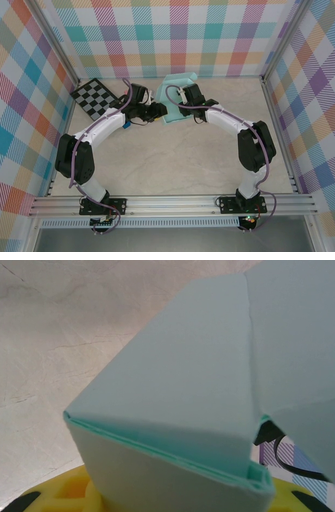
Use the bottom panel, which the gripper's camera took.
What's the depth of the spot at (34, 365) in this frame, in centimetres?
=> 20.2
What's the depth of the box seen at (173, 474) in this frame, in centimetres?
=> 5.2
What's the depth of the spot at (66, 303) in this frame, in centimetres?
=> 22.0
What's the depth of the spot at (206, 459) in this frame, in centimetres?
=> 5.2
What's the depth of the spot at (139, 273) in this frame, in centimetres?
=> 28.5
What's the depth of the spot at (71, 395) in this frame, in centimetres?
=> 23.0
